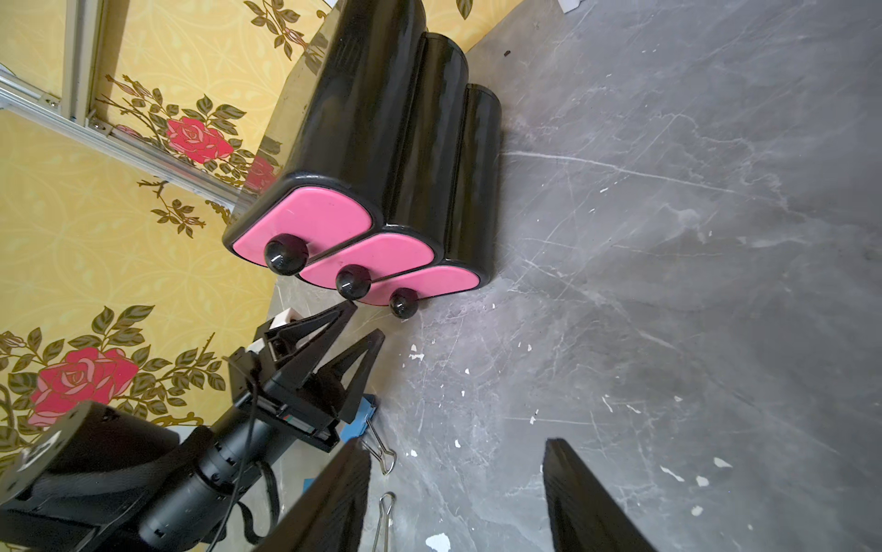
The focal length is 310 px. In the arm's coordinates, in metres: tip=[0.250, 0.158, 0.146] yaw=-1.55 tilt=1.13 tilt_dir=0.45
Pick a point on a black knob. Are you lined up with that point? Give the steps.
Black knob: pixel (286, 254)
Where the gripper would land if lowered vertically: (606, 458)
Error right in the picture ≈ -0.152 m
Error up in the picture ≈ 0.125 m
Picture right, in the arm's axes = (cos(yaw), sin(yaw)) = (cos(-1.55), sin(-1.55)) = (0.021, -1.000)
Picture up, in the arm's axes = (-sin(yaw), cos(yaw)) = (1.000, 0.021)
Move = error right · picture right + error up · picture up = -0.152 · (0.021, -1.000) + 0.125 · (1.000, 0.021) = (0.122, 0.155) m
Goal = tip + move = (0.250, 0.158) + (0.122, 0.155) = (0.372, 0.313) m
Distance to move = √(0.122² + 0.155²) = 0.197 m
Lined up (within 0.02 m)? 0.197 ≥ 0.02, so no
